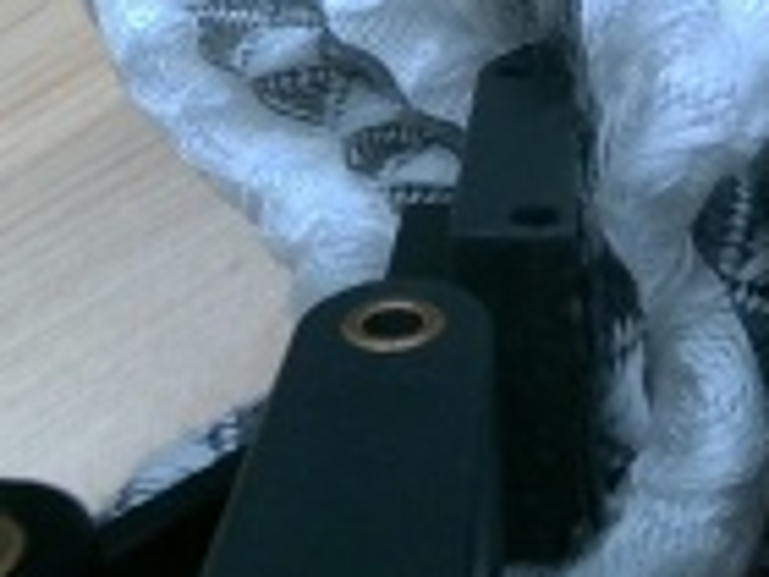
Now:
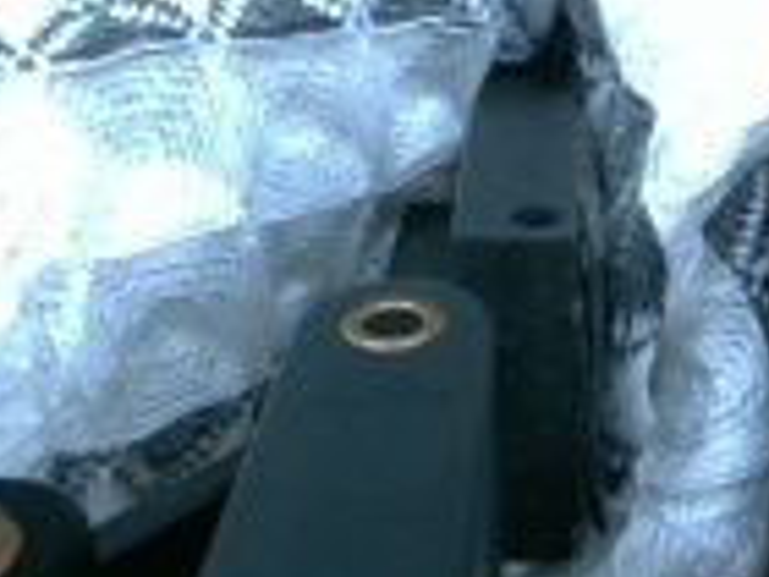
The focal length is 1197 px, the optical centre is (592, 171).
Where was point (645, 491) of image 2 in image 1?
moved
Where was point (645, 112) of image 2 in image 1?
moved
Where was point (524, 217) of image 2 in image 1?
on the gripper
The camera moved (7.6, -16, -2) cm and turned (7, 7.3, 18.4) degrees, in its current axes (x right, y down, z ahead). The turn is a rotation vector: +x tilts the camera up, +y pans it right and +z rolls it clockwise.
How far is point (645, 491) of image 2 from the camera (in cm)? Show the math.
In image 1: it moved, so can't triangulate
Depth ~ 8.8 cm
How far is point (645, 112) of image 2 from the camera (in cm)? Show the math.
In image 1: it moved, so can't triangulate
Depth ~ 9.2 cm
